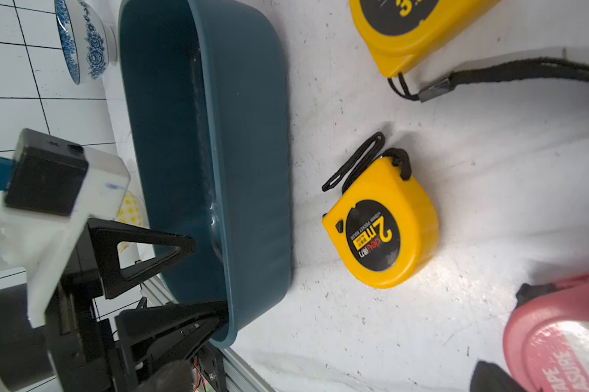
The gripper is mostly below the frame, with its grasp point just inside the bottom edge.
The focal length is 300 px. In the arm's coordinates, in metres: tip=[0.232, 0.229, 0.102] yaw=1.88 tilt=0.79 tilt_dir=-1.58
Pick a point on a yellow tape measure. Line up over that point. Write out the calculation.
Yellow tape measure: at (380, 224)
Spot straight below the gripper: (450, 280)
Error right in the image ≈ -0.026 m
Error up in the image ≈ 0.029 m
Image right, in the arm's axes = (cos(yaw), sin(yaw)) = (cos(1.88), sin(1.88)) = (-0.304, 0.953)
Image up, in the arm's axes = (-sin(yaw), cos(yaw)) = (-0.953, -0.304)
Move = error right * image right + error up * image up = -0.026 * (-0.304, 0.953) + 0.029 * (-0.953, -0.304) = (-0.020, -0.034) m
Target = tip + move = (0.232, 0.229) + (-0.020, -0.034) = (0.212, 0.195) m
Distance to move = sqrt((-0.020)^2 + (-0.034)^2) = 0.039 m
Lined up to begin with (within 0.02 m)? 0.039 >= 0.02, so no
